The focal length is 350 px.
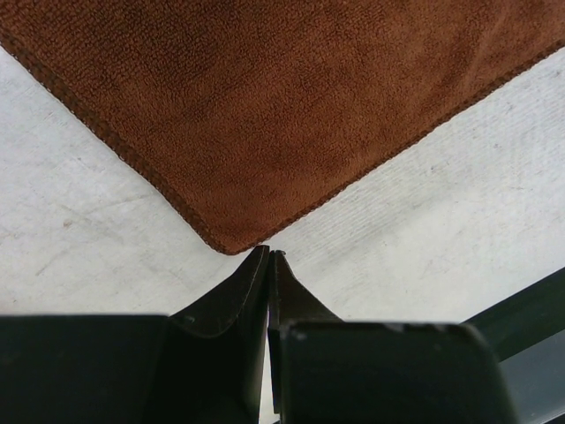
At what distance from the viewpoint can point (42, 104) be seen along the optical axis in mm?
114

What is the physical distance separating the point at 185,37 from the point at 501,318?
343 millimetres

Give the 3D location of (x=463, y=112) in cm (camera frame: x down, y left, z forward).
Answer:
(-4.9, -8.6, 16.3)

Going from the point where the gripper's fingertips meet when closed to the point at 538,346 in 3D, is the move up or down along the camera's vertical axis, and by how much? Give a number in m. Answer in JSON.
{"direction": "down", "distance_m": 0.130}

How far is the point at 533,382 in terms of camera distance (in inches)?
18.51

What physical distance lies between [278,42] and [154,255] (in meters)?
0.109

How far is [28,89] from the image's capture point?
11.1 cm

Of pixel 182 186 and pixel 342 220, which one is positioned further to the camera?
pixel 342 220

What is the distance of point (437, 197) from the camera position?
19.3 centimetres

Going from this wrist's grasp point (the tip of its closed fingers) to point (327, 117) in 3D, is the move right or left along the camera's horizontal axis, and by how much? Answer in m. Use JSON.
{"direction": "right", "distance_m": 0.024}

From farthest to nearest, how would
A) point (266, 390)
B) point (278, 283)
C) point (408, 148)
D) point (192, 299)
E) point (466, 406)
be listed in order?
point (192, 299) → point (408, 148) → point (278, 283) → point (266, 390) → point (466, 406)

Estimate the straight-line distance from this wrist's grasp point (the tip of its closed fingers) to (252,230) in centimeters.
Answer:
2.4

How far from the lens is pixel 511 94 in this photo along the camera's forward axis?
0.537 ft

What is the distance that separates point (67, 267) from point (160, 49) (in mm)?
106

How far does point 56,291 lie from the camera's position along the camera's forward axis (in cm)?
16.2

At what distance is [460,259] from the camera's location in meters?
0.238

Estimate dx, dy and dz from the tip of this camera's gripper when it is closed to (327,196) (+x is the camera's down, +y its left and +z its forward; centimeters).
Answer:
(-2.7, -2.8, 2.0)

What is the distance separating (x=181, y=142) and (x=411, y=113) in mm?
99

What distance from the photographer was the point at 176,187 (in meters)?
0.144

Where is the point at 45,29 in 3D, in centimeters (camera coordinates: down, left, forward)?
(-5.5, 7.0, 10.2)

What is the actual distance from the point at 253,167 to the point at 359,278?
0.113m

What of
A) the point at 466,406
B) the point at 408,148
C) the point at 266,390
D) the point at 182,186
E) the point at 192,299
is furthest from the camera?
the point at 192,299

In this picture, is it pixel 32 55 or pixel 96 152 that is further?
pixel 96 152

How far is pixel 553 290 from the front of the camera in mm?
309

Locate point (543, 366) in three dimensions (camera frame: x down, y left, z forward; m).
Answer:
(0.191, -0.334, 0.436)

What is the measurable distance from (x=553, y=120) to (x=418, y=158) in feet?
0.257

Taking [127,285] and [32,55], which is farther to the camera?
[127,285]
